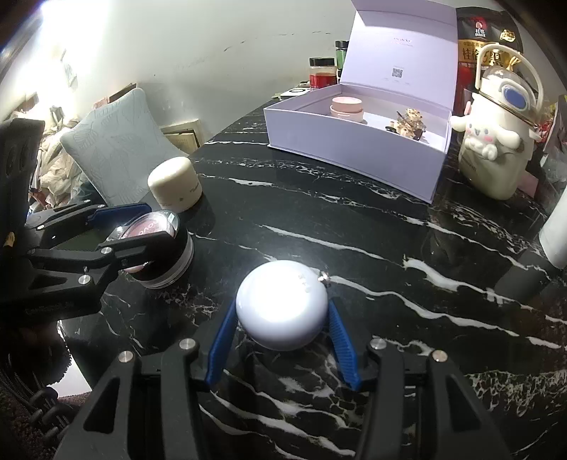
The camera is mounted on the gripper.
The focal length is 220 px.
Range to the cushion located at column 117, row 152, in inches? 23.4 inches.
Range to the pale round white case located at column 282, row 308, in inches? 3.7 inches.
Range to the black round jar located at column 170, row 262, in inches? 6.0 inches.
